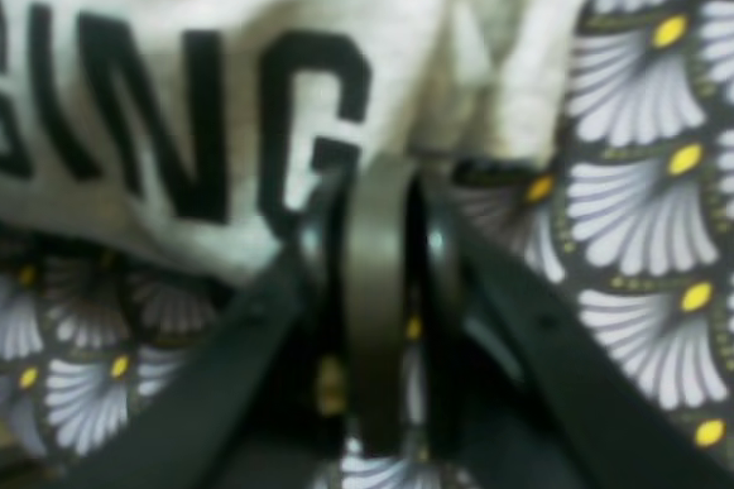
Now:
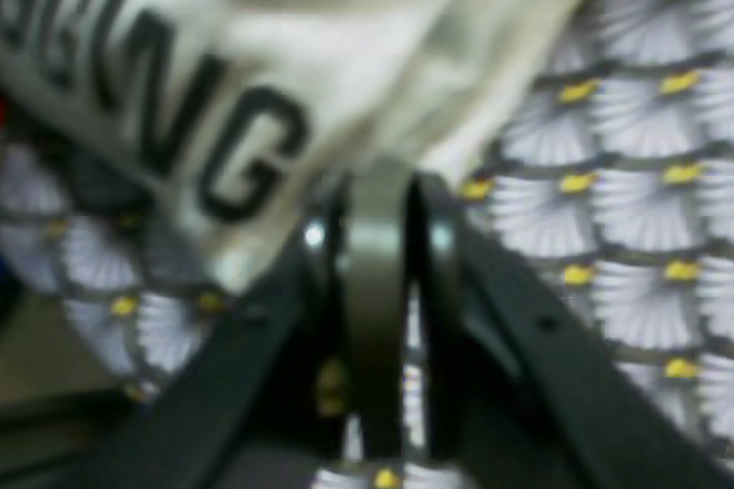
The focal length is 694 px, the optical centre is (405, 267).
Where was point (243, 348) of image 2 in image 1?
on the gripper
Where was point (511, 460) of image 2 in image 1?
on the gripper
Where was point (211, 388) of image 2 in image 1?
on the gripper
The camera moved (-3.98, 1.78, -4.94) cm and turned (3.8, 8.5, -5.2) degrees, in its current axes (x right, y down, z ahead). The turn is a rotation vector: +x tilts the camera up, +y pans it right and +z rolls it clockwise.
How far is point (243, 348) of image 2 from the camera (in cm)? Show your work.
Same point in image 1: it moves with the camera, so can't triangulate
Depth by eye ~ 8.1 cm
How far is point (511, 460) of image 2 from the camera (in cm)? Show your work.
Same point in image 1: it moves with the camera, so can't triangulate
Depth by eye ~ 8.3 cm
